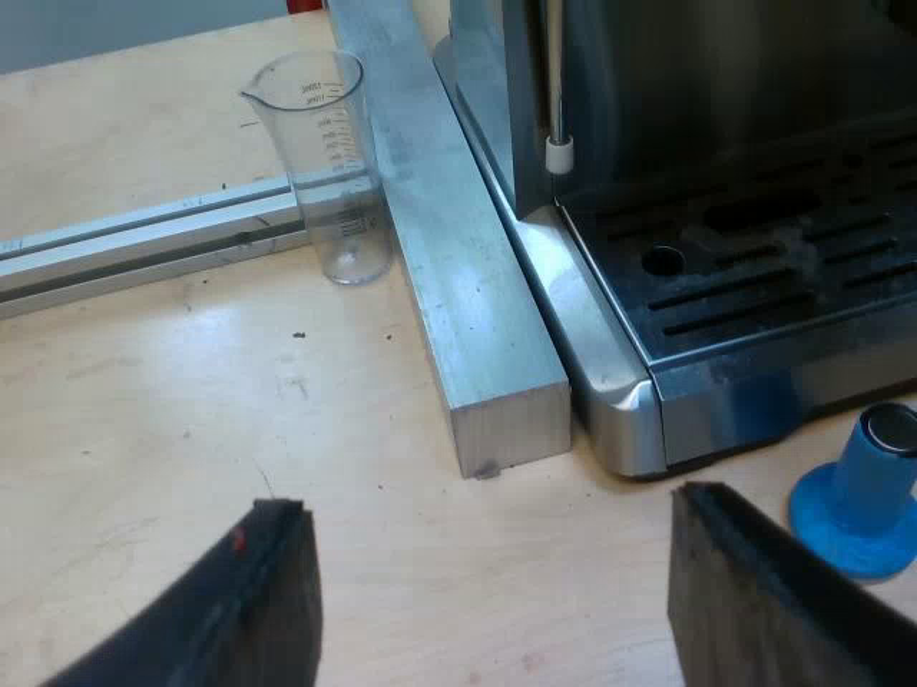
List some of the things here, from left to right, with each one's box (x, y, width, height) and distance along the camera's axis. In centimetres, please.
silver metal bar: [0, 179, 309, 139], 48.2 cm
clear measuring beaker: [241, 52, 152, 231], 39.2 cm
silver metal bar: [330, 0, 240, 477], 35.6 cm
silver espresso machine: [436, 0, 481, 477], 40.7 cm
silver metal bar: [546, 0, 21, 145], 35.7 cm
blue tamper: [789, 404, 128, 176], 32.4 cm

